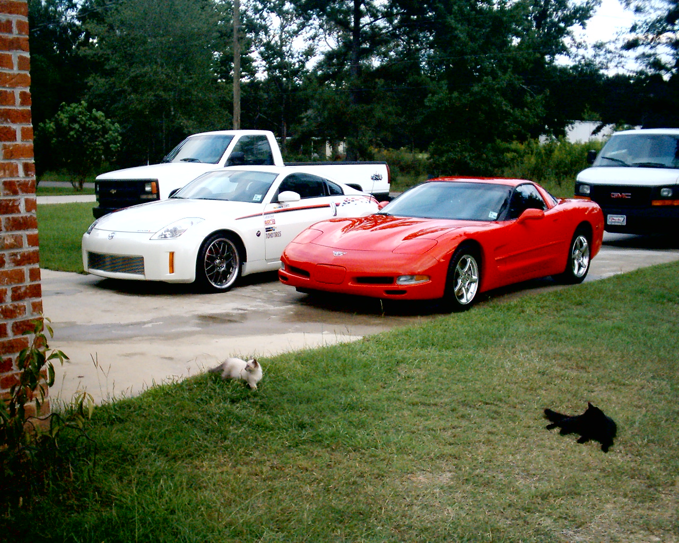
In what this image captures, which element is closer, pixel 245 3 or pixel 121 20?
pixel 121 20

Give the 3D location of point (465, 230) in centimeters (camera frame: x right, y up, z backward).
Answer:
(130, 42, -766)

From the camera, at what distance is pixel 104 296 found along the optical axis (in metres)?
8.26

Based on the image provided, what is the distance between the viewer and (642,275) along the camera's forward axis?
9445 millimetres

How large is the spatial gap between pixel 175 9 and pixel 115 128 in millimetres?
14696

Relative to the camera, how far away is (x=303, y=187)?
396 inches

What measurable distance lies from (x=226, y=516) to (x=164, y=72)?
36.7 m

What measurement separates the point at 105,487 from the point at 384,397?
1857 millimetres

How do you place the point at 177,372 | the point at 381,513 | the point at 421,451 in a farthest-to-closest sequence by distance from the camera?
the point at 177,372 → the point at 421,451 → the point at 381,513

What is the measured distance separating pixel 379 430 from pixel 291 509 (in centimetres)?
98

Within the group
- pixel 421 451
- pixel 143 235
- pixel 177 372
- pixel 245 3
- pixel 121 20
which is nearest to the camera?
pixel 421 451

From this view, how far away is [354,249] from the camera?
757 cm

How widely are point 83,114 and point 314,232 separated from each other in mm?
19635

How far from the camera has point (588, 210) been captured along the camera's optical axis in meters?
9.62

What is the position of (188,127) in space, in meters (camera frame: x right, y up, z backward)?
(-7.72, 7.39, -37.91)

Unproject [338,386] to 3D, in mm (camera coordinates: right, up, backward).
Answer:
(-5, -744, -4801)

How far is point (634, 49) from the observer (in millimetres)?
44625

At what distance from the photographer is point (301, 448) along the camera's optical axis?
388 centimetres

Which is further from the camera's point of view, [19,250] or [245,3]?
[245,3]

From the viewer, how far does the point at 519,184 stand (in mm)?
8719

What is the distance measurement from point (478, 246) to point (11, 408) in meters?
5.45

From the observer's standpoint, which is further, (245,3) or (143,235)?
(245,3)

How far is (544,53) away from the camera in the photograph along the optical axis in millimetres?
56469
